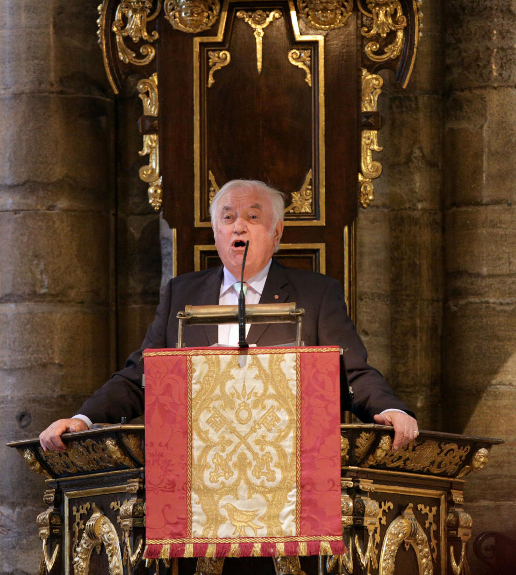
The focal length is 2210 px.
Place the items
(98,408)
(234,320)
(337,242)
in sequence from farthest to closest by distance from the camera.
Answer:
(337,242) > (98,408) > (234,320)

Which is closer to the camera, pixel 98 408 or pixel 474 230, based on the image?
pixel 98 408

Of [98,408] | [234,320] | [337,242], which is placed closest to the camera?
[234,320]

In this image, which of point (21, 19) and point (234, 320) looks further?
point (21, 19)

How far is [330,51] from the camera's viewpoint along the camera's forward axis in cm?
1023

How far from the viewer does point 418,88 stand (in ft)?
38.7

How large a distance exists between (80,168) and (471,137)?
6.73 feet

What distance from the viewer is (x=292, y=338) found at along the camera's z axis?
28.3ft

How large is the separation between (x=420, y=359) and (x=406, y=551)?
428 cm

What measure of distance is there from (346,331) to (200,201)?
1.71m

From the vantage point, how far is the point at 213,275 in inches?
366

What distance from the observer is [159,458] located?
6.86 metres

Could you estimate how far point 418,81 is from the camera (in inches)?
464

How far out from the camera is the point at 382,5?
1020cm

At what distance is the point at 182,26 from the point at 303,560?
12.4 feet

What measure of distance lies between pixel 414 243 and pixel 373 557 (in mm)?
4814

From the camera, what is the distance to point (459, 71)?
458 inches

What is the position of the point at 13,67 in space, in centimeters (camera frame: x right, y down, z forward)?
(-126, -113, 1139)

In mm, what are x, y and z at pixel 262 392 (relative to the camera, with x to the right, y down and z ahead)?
(14, 325, 6852)

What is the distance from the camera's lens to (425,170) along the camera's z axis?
1187 centimetres

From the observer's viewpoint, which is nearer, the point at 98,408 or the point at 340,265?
the point at 98,408

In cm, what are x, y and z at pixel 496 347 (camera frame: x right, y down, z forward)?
(122, 31, 1127)

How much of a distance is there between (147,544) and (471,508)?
181 inches
